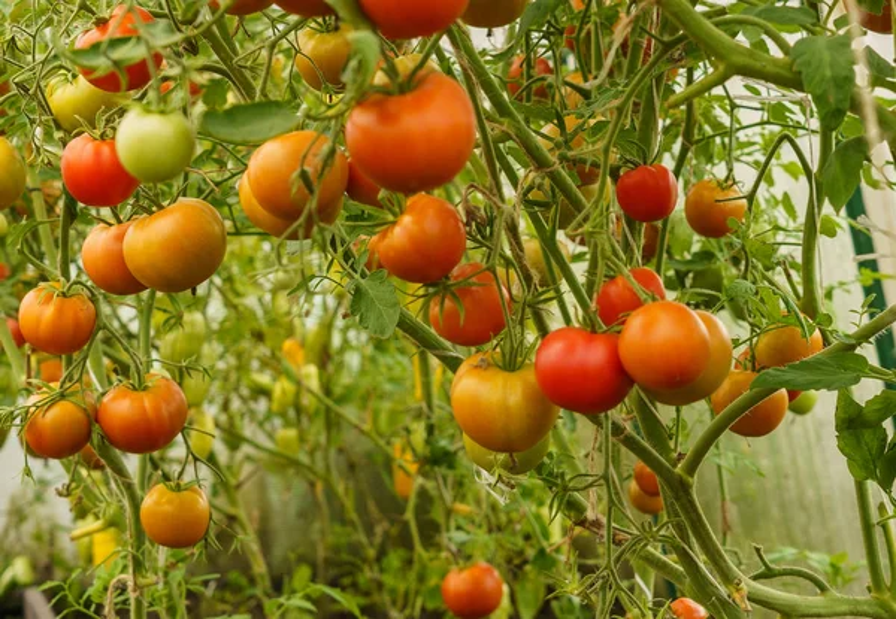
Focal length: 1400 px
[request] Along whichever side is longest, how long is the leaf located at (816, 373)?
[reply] 8.1 centimetres
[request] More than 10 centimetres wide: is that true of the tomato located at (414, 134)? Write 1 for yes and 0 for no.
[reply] 0
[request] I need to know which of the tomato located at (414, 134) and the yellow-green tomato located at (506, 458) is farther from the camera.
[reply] The yellow-green tomato
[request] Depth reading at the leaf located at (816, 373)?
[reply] 98.9 centimetres
